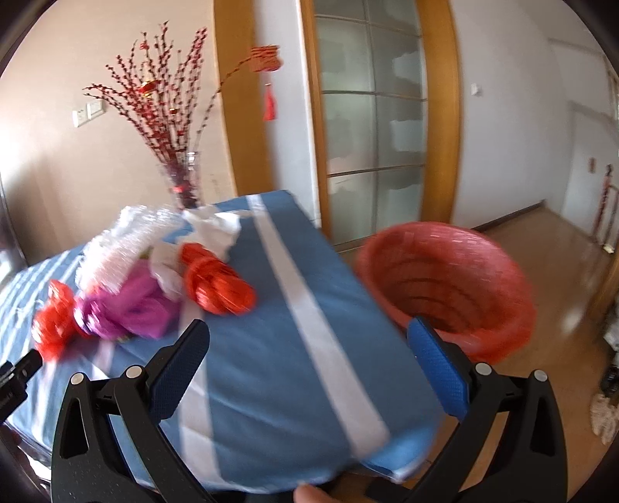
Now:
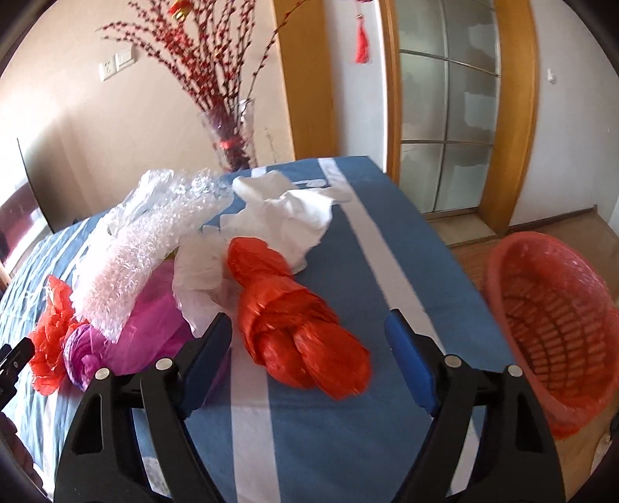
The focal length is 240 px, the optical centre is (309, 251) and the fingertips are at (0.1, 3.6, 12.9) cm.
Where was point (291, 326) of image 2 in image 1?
[210, 276]
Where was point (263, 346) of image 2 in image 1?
[197, 289]
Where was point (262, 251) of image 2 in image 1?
[198, 248]
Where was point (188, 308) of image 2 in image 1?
[159, 274]
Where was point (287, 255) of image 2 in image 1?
[215, 251]
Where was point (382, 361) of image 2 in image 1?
[267, 300]
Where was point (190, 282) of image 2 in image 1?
[160, 262]
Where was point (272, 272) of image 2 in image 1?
[204, 256]
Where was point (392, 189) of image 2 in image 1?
[296, 210]
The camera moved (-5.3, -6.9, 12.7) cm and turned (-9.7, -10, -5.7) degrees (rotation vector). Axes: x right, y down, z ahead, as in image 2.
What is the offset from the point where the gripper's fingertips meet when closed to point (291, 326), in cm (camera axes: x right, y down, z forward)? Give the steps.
In image 1: (210, 276)
Lens distortion: small
Corrected for the turn = (210, 276) rotated by (9.7, 10, 5.7) degrees = (256, 228)
Shift in y = 228 - 326 = -98 px
Pixels from centre = 228 - 251 = -23 px
Depth = (focal length × move down - pixels from centre × move ahead) / shift = (240 × (-6.9) - (-23) × 12.7) / (-98) = (-1656 - (-292.1)) / (-98) = -1363.9 / (-98) = 13.9 cm
Right of the camera = (x - centre x) × depth / focal length = (291 - 309) × 13.9 / 240 = -1.0 cm
Down from the camera = (y - centre y) × depth / focal length = (326 - 251) × 13.9 / 240 = 4.3 cm
Offset = (right, down, depth) - fingertips = (-1.0, 4.3, 13.9) - (0.1, 3.6, 12.9) = (-1.1, 0.7, 1.0) cm
Between the fingers? maybe
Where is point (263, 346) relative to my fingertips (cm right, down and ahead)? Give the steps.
In image 1: (197, 289)
Lens distortion: small
Corrected for the turn = (197, 289) rotated by (9.7, 10, 5.7) degrees = (244, 238)
Shift in y = 238 - 346 = -108 px
Pixels from centre = 238 - 251 = -13 px
Depth = (focal length × move down - pixels from centre × move ahead) / shift = (240 × (-6.9) - (-13) × 12.7) / (-108) = (-1656 - (-165.1)) / (-108) = -1490.9 / (-108) = 13.8 cm
Right of the camera ≈ -2.8 cm
Down from the camera ≈ 5.9 cm
Offset = (right, down, depth) - fingertips = (-2.8, 5.9, 13.8) - (0.1, 3.6, 12.9) = (-2.9, 2.3, 0.9) cm
Between the fingers? no
